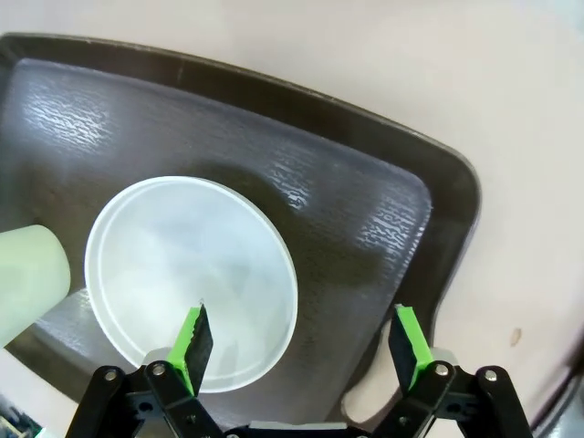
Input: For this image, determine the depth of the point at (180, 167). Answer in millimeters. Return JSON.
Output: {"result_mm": 193}
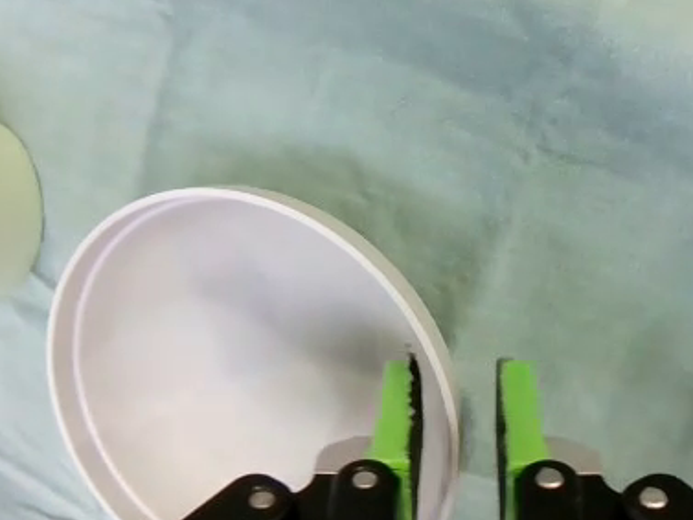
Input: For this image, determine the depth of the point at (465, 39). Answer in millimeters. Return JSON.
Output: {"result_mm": 162}
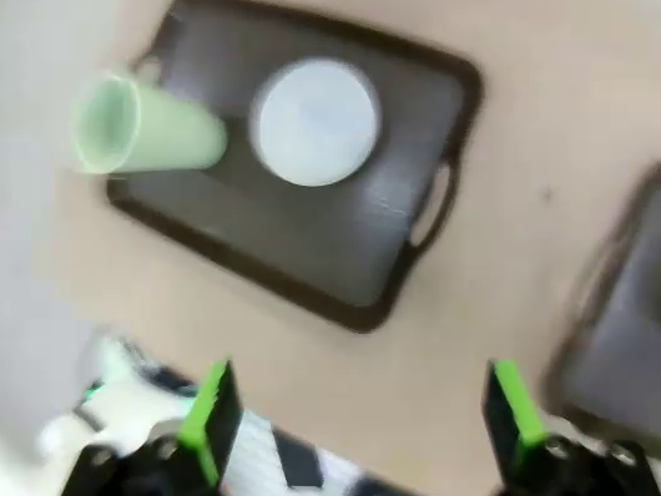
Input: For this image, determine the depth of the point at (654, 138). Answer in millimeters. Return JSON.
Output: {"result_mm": 358}
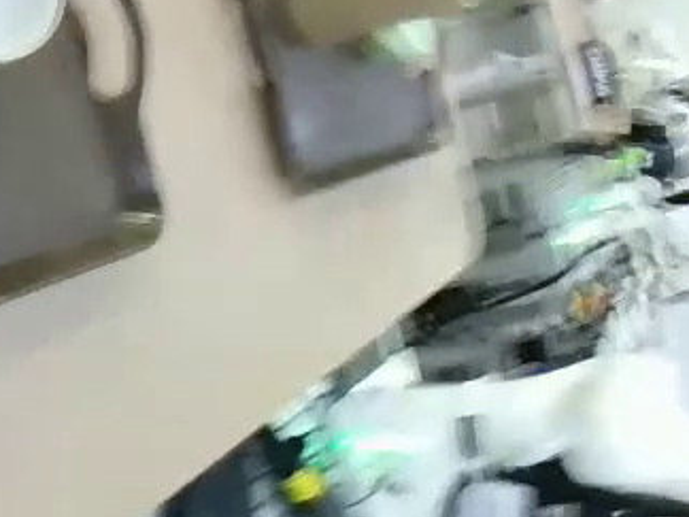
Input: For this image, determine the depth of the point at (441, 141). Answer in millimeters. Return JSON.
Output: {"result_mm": 956}
